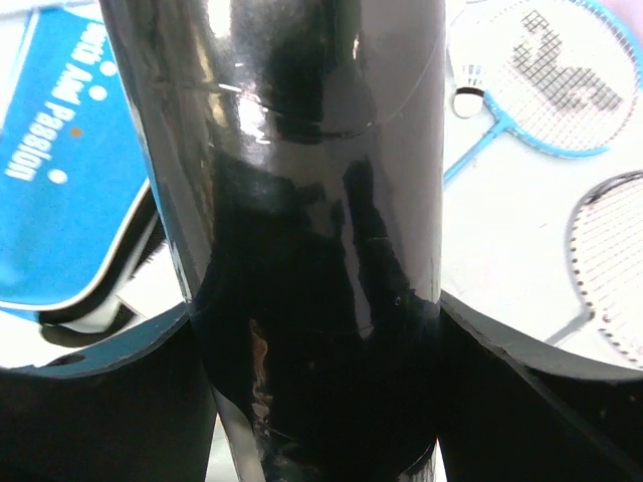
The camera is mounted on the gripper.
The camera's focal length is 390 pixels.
(1) what is distance of the point at x=189, y=223 to the camera
Solution: 0.072 m
(2) Which one is closer to the lens, the point at x=97, y=157 or the point at x=389, y=273, in this image?
Solution: The point at x=389, y=273
(3) distance camera the point at x=438, y=347
Solution: 0.101 m
(4) distance from the point at x=389, y=273 to the point at x=606, y=347?
Solution: 0.365 m
(5) Say the depth of the point at x=393, y=175.
Solution: 0.068 m
(6) How far back from the lens is the point at x=606, y=347?
Solution: 0.341 m
(7) Please report the distance between the lens and the point at x=606, y=71.
Solution: 0.444 m
